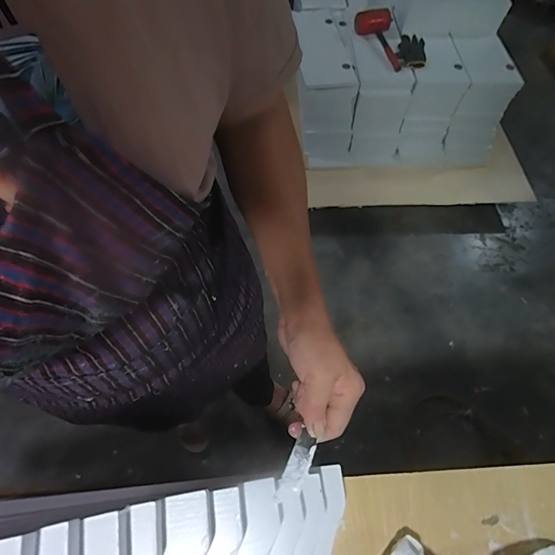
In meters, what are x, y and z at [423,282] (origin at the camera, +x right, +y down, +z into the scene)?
(0.579, 0.022, 1.465)

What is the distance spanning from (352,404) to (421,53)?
5.038 feet

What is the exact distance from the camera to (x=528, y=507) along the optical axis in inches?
13.60

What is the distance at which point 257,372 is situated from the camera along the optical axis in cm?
104.3

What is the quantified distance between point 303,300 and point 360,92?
1.306 m

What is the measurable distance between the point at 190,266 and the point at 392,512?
0.976 feet

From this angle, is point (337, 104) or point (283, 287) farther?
point (337, 104)

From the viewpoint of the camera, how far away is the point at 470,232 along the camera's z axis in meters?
1.500

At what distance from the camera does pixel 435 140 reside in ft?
4.952

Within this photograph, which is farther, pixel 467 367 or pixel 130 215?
pixel 467 367

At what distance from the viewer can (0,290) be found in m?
0.160

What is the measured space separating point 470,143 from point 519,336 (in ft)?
2.521

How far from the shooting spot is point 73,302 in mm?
208

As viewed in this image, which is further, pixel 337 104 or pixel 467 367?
pixel 337 104

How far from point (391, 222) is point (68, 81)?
4.829 feet

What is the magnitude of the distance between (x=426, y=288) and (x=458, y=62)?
2.814 feet

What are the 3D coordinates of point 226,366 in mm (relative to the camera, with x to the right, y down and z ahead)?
(-96, 168, 694)

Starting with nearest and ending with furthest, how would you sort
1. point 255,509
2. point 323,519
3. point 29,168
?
point 29,168 → point 255,509 → point 323,519

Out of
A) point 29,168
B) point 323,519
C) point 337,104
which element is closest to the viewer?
point 29,168

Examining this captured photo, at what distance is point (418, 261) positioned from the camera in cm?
149.7

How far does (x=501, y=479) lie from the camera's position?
0.358 meters

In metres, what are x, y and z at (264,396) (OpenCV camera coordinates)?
(-0.041, 0.367, 1.133)

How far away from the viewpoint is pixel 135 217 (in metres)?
0.213
